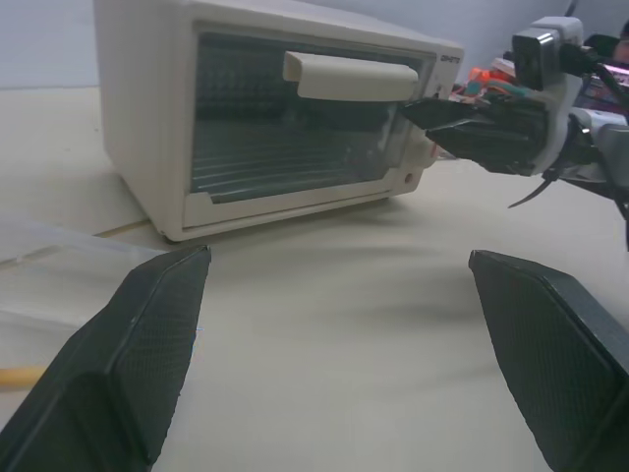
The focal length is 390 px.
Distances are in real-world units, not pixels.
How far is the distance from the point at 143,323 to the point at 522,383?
74 millimetres

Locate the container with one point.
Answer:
[59,285]

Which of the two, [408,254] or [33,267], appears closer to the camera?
[33,267]

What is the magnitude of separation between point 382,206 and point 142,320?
377 millimetres

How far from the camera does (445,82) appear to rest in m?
0.37

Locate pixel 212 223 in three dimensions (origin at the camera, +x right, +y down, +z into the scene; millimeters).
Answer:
(-79, -11, 303)

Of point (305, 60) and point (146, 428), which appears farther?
point (305, 60)

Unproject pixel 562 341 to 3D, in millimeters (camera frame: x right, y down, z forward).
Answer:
(44, 18, 67)

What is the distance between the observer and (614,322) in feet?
0.21

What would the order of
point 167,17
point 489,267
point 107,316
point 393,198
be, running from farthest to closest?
point 393,198 > point 167,17 > point 489,267 > point 107,316

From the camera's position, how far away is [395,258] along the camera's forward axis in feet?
1.14

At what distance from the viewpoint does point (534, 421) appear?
0.241 ft

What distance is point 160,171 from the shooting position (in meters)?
0.27

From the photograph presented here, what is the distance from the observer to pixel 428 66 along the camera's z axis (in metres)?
0.35

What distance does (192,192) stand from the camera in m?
0.28

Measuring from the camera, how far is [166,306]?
0.239 ft

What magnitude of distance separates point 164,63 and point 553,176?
1.010 feet
